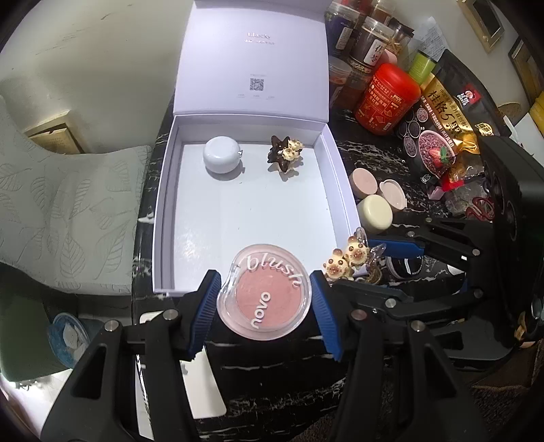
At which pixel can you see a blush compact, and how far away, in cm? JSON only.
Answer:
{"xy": [264, 296], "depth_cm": 10.9}

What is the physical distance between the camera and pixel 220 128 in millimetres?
277

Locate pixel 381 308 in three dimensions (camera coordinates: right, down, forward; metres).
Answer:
(0.072, 0.056, 0.107)

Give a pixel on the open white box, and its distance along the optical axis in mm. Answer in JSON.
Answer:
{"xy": [340, 190], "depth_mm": 264}

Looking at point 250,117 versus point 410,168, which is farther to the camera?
point 410,168

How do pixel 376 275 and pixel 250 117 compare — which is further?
pixel 250 117

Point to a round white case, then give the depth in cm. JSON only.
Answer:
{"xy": [222, 159], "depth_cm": 25.0}

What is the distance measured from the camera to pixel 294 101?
265mm

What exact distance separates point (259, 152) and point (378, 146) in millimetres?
270

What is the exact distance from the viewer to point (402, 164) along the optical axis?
0.38 meters

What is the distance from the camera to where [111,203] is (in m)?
0.50

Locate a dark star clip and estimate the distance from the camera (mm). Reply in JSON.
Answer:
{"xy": [285, 154], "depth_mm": 266}

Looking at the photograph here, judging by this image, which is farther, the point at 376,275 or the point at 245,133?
the point at 245,133

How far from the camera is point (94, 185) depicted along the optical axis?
1.663 feet

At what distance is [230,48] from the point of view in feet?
0.73

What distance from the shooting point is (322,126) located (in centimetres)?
28.8

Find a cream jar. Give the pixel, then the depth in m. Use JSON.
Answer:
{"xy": [376, 211], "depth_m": 0.253}

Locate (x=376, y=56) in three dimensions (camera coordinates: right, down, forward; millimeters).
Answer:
(211, -309, 266)

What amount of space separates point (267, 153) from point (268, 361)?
0.944 ft

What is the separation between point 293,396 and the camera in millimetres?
191

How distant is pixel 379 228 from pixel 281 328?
21.0 centimetres

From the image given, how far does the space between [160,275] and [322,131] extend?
0.29m
